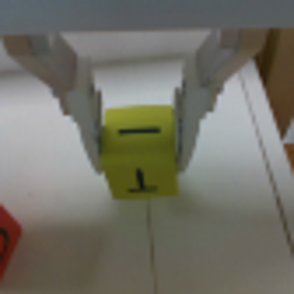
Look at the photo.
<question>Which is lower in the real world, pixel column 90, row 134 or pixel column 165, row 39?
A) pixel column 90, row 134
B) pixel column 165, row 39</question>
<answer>B)</answer>
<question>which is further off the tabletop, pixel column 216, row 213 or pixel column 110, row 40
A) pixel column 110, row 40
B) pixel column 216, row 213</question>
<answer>A)</answer>
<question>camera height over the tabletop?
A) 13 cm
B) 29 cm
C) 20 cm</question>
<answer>C)</answer>
